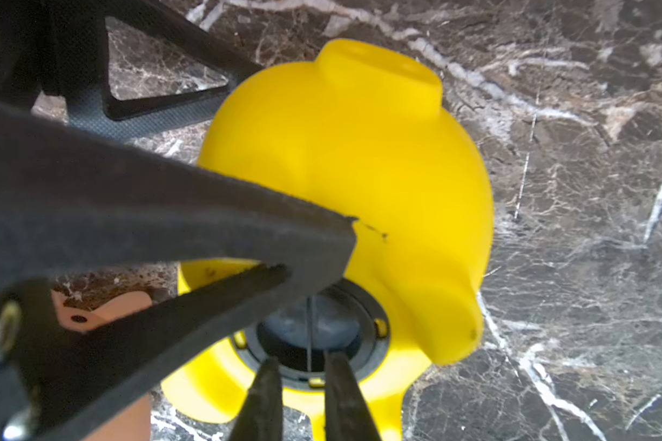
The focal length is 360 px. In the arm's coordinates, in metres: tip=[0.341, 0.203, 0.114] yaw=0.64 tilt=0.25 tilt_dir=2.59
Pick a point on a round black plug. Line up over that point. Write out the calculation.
Round black plug: pixel (308, 324)
Where the gripper would land: (309, 342)
Offset right in the image ≈ 0.000 m
Offset up in the image ≈ 0.006 m
Image right, in the arm's axes = (cos(yaw), sin(yaw)) = (cos(0.64), sin(0.64)) = (0.802, 0.597)
Image up, in the arm's axes = (-sin(yaw), cos(yaw)) = (-0.597, 0.802)
Move = offset right × image right + offset up × image up = 0.000 × (0.802, 0.597) + 0.006 × (-0.597, 0.802) = (-0.004, 0.005) m
Target = tip + move = (0.341, 0.203) + (-0.004, 0.005) = (0.337, 0.208) m
Distance to move = √((-0.004)² + 0.005²) = 0.006 m
Lined up to begin with (within 0.02 m)? 0.006 < 0.02, so yes
